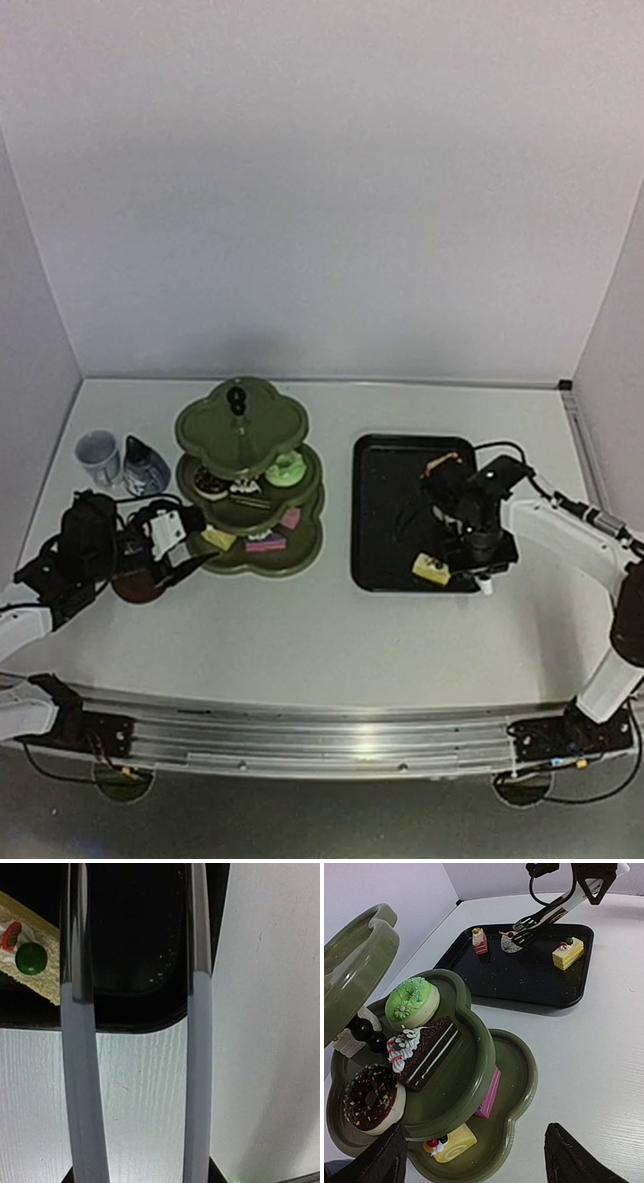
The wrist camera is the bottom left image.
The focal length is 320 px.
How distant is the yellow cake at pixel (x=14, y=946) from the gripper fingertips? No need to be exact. 106 millimeters
